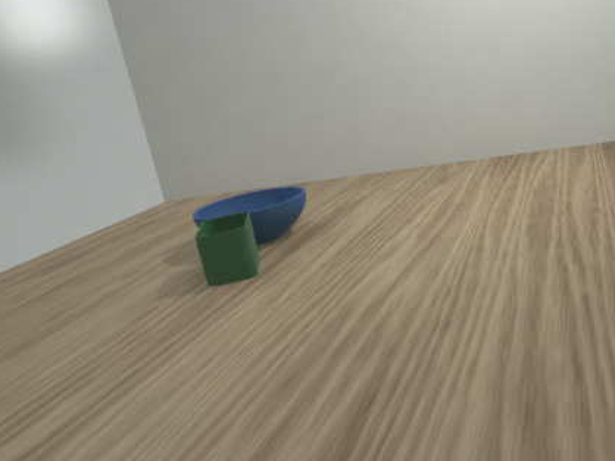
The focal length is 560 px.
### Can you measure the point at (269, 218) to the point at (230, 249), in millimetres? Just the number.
123

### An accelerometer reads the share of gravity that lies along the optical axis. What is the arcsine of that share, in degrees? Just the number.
14

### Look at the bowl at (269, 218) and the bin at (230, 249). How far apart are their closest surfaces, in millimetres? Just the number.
6

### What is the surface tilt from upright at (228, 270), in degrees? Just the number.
0

